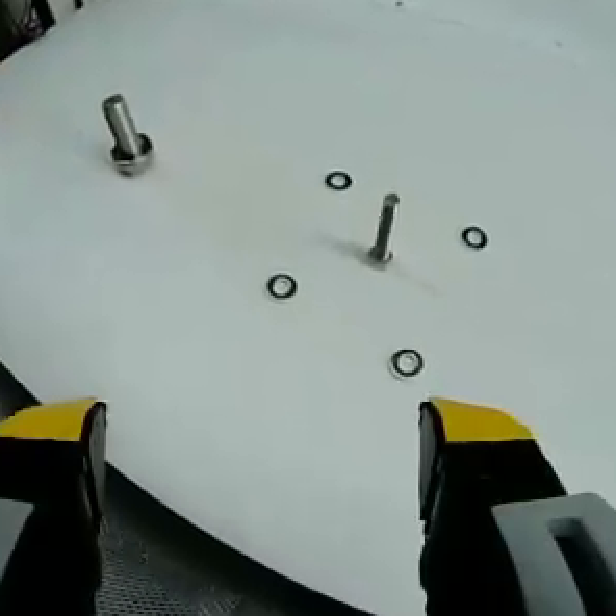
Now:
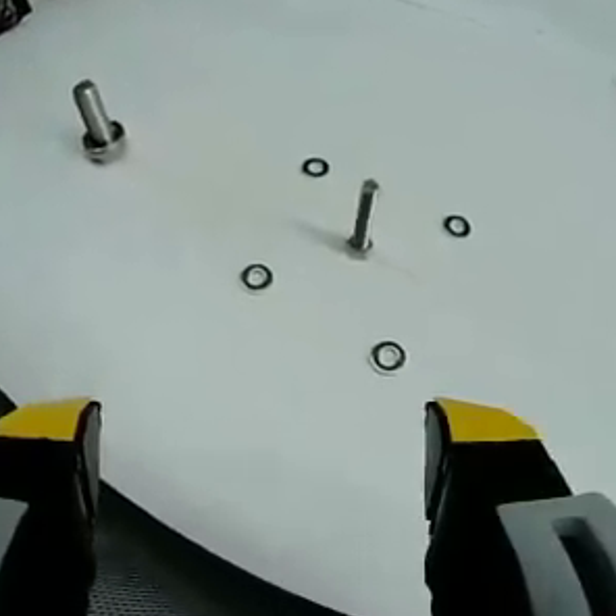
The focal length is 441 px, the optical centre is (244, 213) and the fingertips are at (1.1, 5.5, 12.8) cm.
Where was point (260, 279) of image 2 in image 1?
[285, 288]
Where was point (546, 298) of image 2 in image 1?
[560, 307]
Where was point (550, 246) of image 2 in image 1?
[565, 256]
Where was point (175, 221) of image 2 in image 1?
[201, 232]
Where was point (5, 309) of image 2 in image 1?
[32, 313]
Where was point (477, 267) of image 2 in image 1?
[494, 277]
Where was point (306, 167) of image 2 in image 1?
[329, 180]
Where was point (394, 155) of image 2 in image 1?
[413, 168]
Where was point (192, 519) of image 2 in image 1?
[214, 516]
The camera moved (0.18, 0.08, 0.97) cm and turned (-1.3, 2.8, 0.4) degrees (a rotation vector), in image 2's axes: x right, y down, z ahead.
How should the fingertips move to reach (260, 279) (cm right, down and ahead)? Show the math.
In image 1: (285, 288)
Lens distortion: small
Without the rotation = (285, 288) rotated by (1.3, -2.8, -0.4) degrees = (264, 277)
Disparity in x = 264 − 260 = 4 px, too small to triangulate
Estimated depth ≈ 26.6 cm
Right of the camera = (x − centre x) × depth / focal length = (260 − 244) × 26.6 / 441 = 1.0 cm
Down from the camera = (y − centre y) × depth / focal length = (279 − 213) × 26.6 / 441 = 4.0 cm
Offset = (right, down, depth) − fingertips = (1.0, 4.0, 26.6) − (1.1, 5.5, 12.8) = (-0.1, -1.5, 13.8) cm
Between the fingers? no
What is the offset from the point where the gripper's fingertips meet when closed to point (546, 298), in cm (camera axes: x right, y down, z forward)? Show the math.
In image 1: (560, 307)
Lens distortion: too large to triangulate
Estimated depth ≈ 23.1 cm
Right of the camera ≈ 19.4 cm
Down from the camera ≈ 5.4 cm
Offset = (right, down, depth) − fingertips = (19.4, 5.4, 23.1) − (1.1, 5.5, 12.8) = (18.3, -0.1, 10.3) cm
Between the fingers? no
